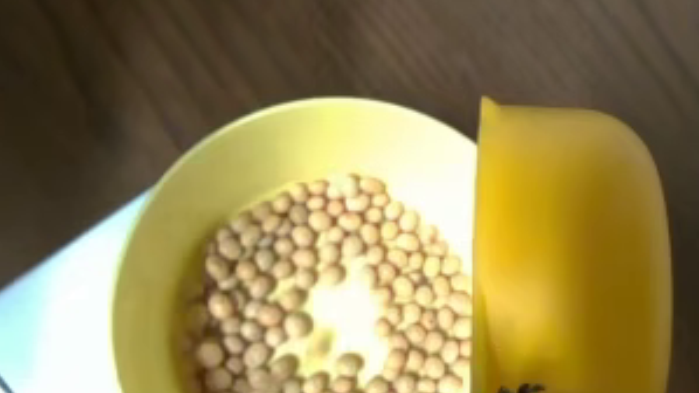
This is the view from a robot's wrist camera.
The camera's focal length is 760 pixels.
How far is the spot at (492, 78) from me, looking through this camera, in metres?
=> About 0.315 metres.
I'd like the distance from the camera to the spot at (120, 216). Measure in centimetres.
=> About 26.0 centimetres.
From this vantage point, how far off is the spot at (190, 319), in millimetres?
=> About 224 millimetres.
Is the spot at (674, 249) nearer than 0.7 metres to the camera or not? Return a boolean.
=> True
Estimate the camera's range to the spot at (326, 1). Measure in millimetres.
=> About 313 millimetres.
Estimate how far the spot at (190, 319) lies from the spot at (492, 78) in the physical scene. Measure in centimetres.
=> About 16.2 centimetres.
